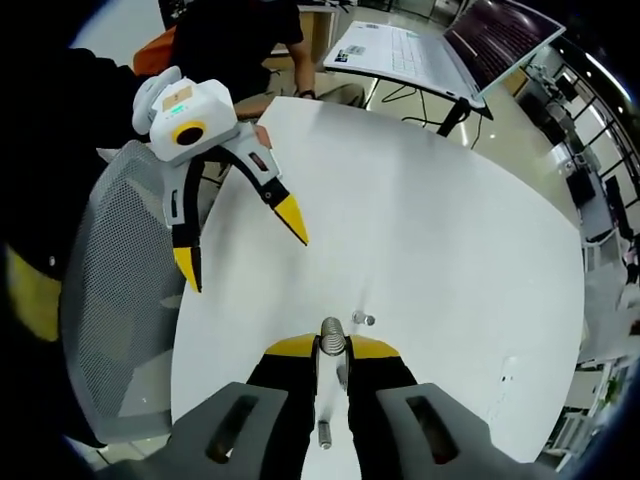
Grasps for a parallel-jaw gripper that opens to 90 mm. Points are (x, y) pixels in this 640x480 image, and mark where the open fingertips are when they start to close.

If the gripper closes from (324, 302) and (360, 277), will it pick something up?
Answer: No

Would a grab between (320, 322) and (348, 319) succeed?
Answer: No

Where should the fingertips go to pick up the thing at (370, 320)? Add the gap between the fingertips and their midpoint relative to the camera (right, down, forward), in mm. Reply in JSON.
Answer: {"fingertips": [[349, 320], [375, 316]], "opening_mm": 33, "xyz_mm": [41, 88, 239]}

